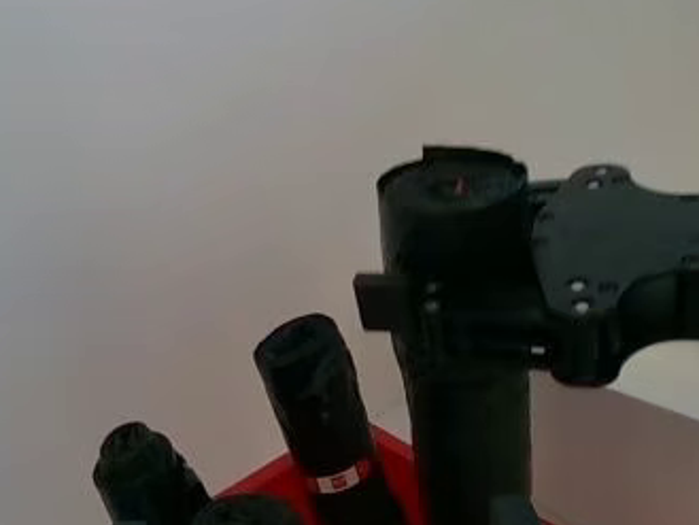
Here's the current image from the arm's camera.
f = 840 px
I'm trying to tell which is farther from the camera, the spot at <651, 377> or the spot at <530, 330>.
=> spot at <651, 377>
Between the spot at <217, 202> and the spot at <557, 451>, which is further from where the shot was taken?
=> spot at <217, 202>
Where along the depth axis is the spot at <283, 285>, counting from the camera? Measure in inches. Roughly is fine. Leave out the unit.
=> 23
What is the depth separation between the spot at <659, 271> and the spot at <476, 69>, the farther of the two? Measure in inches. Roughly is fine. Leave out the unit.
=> 16
